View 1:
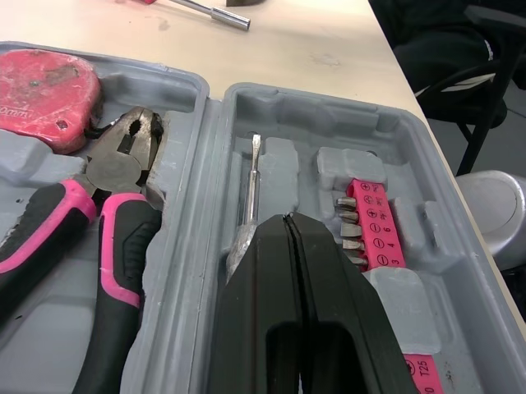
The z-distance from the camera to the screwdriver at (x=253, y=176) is 6 in.
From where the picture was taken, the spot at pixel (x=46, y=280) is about 5 in away.
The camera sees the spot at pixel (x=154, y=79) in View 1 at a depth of 7 in.
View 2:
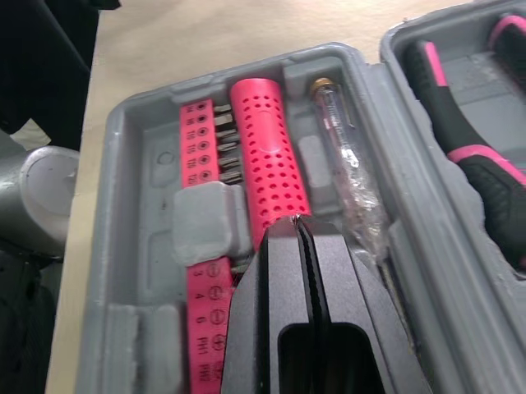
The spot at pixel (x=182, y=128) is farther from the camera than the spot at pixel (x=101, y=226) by 1 in.
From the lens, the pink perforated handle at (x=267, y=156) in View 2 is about 5 in away.
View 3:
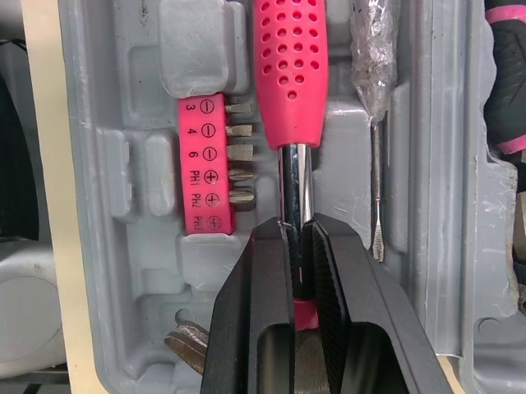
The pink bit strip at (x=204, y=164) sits 4 in from the camera.
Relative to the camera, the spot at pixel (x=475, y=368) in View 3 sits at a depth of 4 in.
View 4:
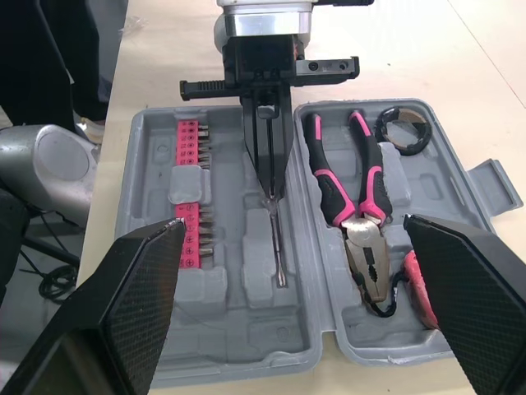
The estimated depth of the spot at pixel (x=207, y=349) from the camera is 7 in.
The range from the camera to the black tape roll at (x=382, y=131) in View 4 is 11 in.
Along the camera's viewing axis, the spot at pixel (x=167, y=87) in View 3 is 4 in out.
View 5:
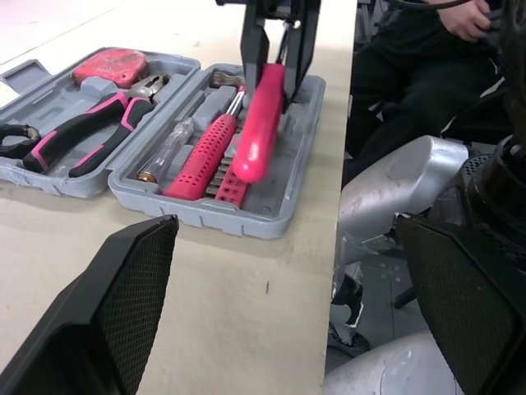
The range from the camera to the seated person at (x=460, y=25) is 29 in.
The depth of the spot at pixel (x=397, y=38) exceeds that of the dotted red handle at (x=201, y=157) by 27 in.
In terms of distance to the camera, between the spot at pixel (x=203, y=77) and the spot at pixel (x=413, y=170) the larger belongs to the spot at pixel (x=413, y=170).
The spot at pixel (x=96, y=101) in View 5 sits 12 in from the camera.
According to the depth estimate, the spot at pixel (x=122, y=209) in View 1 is 5 in from the camera.
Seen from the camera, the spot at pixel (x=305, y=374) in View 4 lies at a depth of 7 in.
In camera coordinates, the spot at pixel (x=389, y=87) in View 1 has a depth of 10 in.
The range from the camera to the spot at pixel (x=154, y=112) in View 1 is 7 in.
